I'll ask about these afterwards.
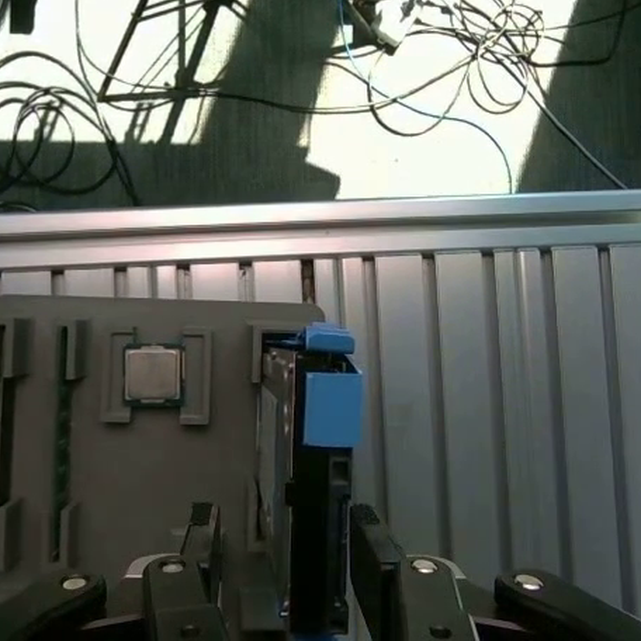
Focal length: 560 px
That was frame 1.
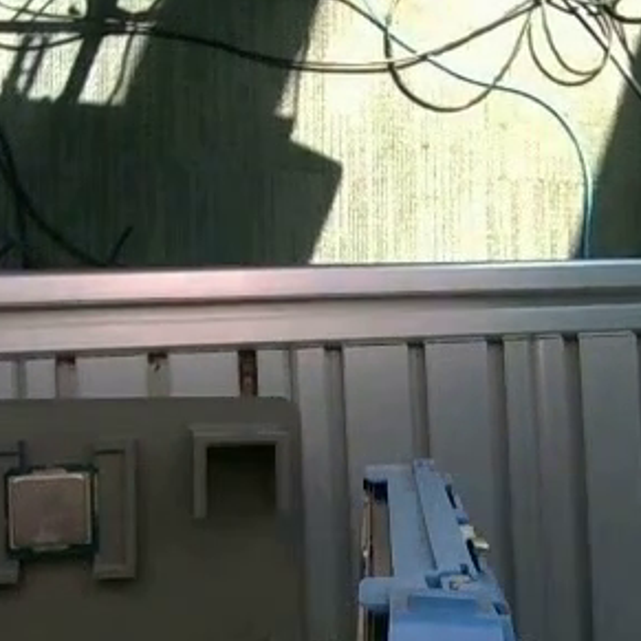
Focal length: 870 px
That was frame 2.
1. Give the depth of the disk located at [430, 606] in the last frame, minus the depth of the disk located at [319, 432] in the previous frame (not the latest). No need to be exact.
-6 centimeters.
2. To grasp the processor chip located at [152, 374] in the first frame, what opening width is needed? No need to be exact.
Around 3 centimeters.
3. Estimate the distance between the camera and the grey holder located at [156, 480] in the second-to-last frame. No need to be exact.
Around 34 centimeters.
